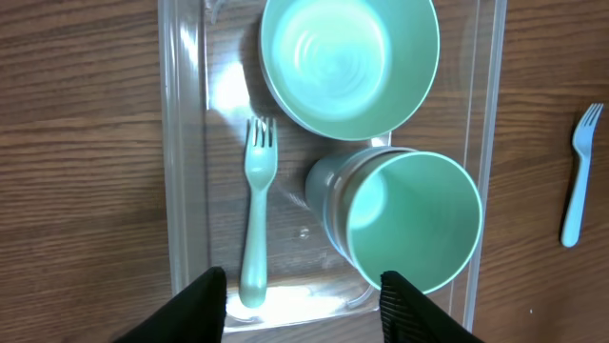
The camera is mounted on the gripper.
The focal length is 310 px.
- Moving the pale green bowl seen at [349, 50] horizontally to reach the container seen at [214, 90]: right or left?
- Left
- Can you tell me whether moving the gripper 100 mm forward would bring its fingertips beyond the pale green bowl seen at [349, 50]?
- No
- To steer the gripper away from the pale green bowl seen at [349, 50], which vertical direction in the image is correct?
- Down
